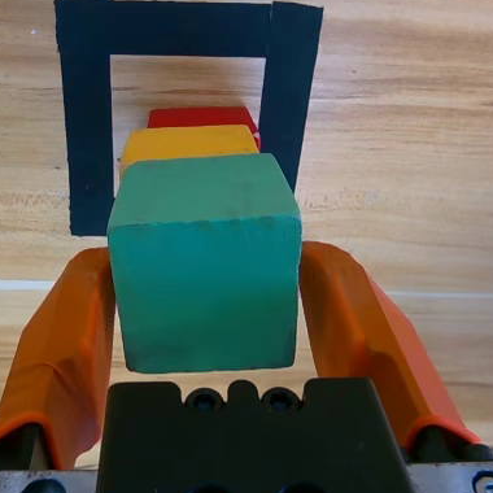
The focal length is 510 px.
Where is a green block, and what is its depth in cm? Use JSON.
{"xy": [205, 230], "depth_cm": 10.9}
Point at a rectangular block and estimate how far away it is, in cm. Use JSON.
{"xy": [168, 143], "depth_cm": 16.3}
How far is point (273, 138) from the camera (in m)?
0.22
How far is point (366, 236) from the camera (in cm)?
24.2
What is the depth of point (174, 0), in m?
0.19
